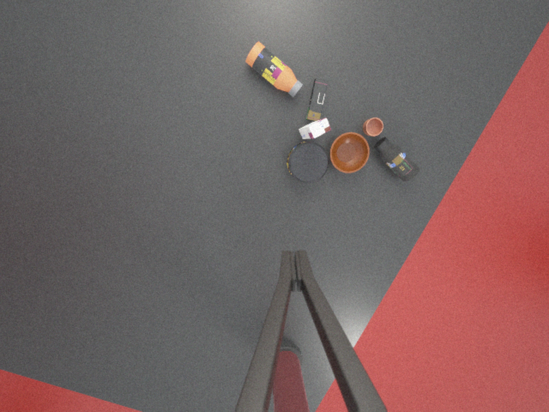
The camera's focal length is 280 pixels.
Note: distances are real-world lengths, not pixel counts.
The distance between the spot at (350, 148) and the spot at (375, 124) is 3 in.
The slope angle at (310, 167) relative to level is 0 degrees.
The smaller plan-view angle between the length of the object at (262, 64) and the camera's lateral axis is 38 degrees.
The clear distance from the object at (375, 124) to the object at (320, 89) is 4 in.
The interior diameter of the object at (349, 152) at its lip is 3 in.
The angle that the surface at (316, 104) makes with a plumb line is 89 degrees.
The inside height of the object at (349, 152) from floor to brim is 1 in.
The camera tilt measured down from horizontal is 76 degrees.
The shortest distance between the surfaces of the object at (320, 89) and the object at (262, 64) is 1 in.
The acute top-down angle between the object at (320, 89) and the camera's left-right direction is 79 degrees.
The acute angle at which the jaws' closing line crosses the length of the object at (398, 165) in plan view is 43 degrees.
